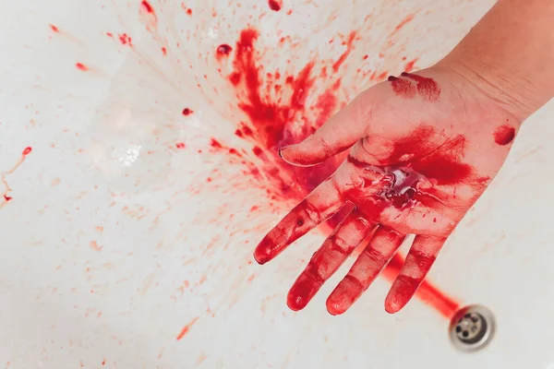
Find the depth of the metal drain cover. In m, please. Leave out the unit.
1.086
From the metal drain cover at column 472, row 327, how far is the surface at column 45, row 311 (m)? Leave out the unit.
0.548
Say the depth of the surface at column 222, row 27. In m, please. Leave out the unit.
1.106
How far off is the surface at column 53, row 234 from whoever took this picture (m)? Leave out the unit.
1.072
From where this photo was taken, how far away is the surface at column 97, row 302 (m)? Leave out the unit.
1.080
Give the depth of the surface at column 45, row 311 relative to the camera. In m, please. Leave out the unit.
1.043
